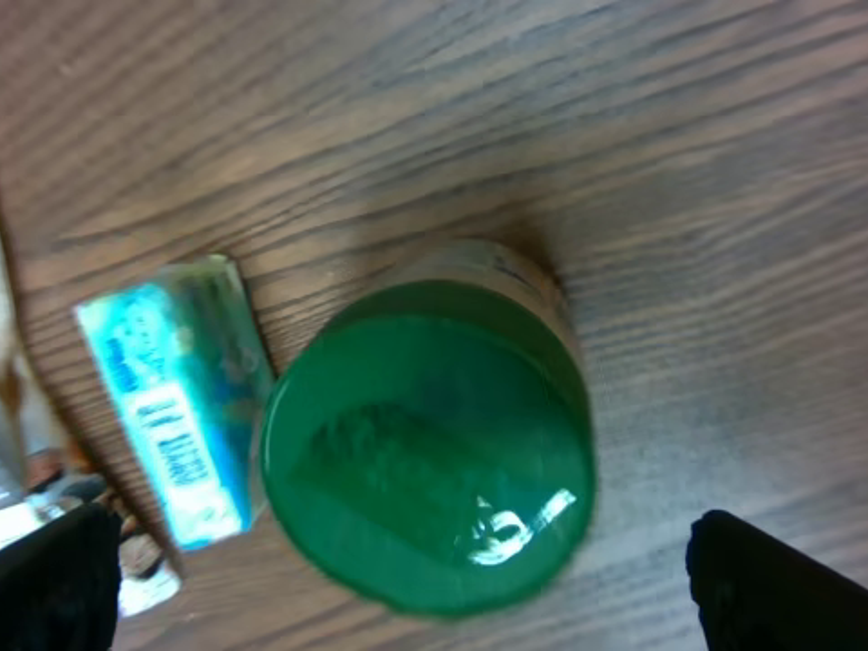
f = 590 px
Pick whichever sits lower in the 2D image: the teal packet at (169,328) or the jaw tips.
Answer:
The jaw tips.
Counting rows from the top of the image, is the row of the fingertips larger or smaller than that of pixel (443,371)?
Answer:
Larger.
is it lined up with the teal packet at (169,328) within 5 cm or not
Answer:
No.
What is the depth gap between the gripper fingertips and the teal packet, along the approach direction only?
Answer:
About 6.6 cm.
